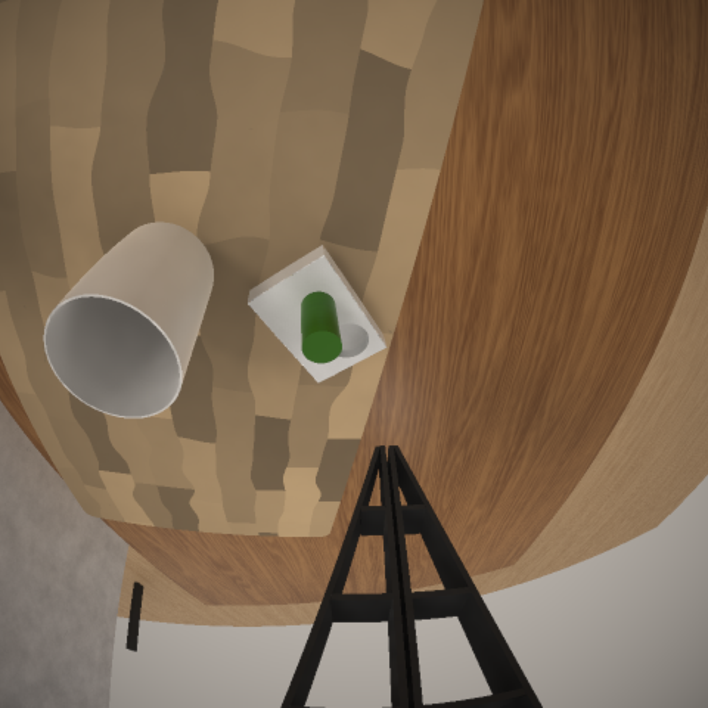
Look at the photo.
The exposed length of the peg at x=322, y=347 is 0.04 m.
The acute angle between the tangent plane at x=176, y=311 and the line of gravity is 0°.
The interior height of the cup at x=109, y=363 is 0.09 m.
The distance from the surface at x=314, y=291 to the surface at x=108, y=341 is 0.14 m.
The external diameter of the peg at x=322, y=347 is 0.02 m.
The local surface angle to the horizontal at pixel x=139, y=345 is 89°.
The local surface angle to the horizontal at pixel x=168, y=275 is 89°.
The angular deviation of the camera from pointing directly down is 39°.
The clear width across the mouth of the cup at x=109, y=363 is 0.07 m.
